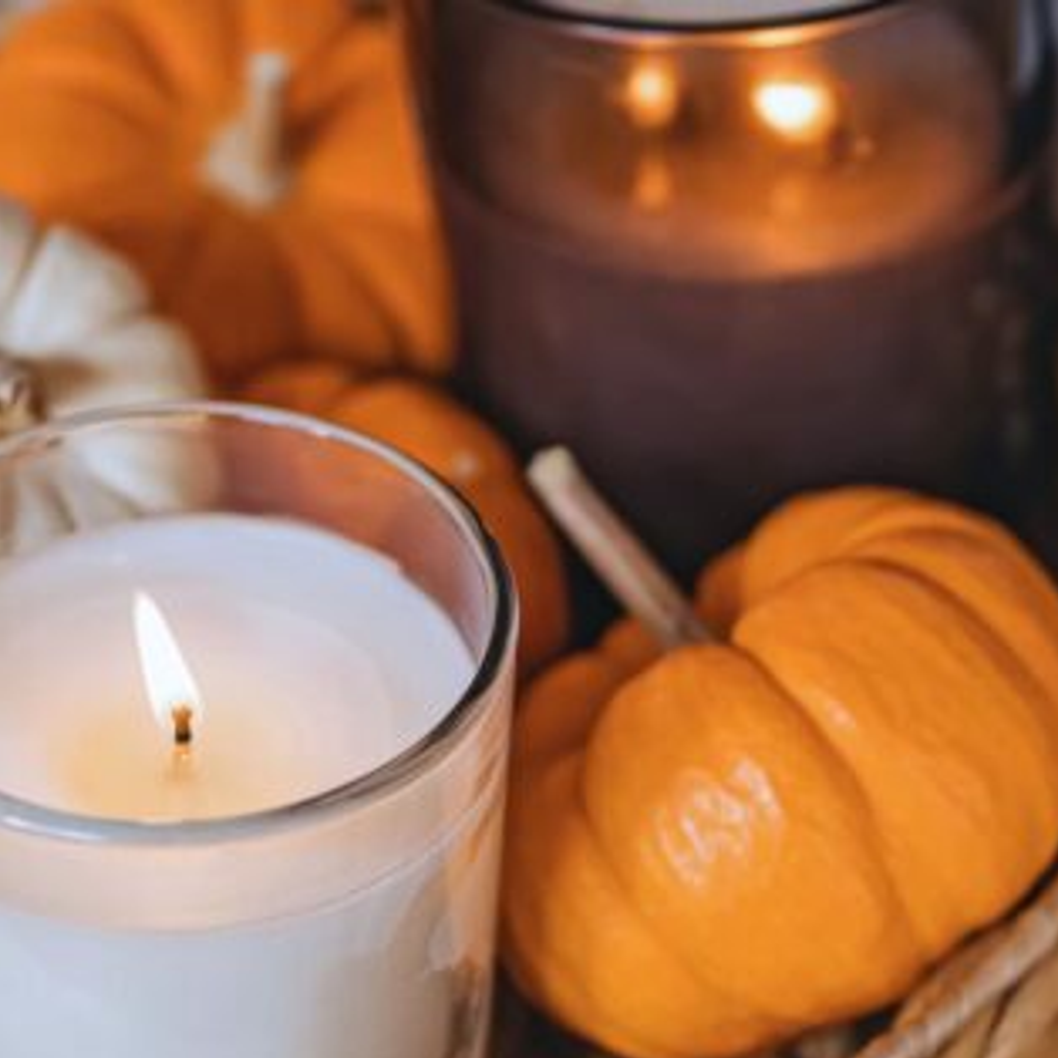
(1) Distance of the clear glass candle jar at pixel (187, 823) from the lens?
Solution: Around 49.5cm.
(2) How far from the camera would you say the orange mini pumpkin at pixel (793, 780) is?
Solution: Around 55.3cm.
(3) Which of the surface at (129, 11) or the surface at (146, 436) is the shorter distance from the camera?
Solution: The surface at (146, 436).
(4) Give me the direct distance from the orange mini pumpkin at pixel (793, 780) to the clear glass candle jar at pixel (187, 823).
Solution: Around 9.1cm.
